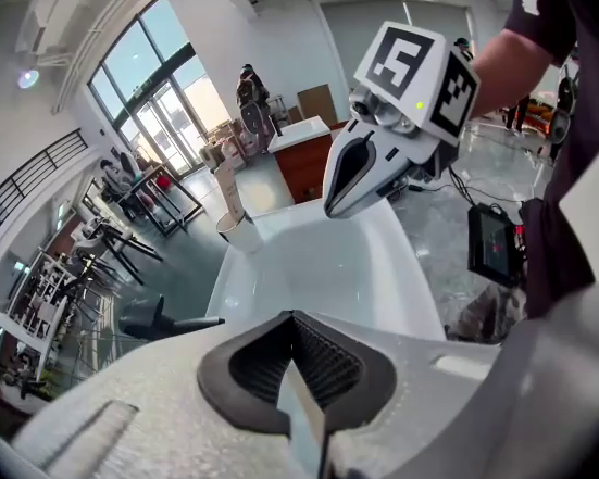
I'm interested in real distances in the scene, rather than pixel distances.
The spot at pixel 194,200 is how far from the spot at pixel 291,183?

57.9 in

Determine the distance from the spot at pixel 201,152 to the spot at pixel 410,130.

141.3 in

Determine whether the spot at pixel 291,183 is positioned farther from the camera than the spot at pixel 194,200.

Nope

camera to the spot at pixel 201,152 longer than camera to the spot at pixel 198,176?

Nope

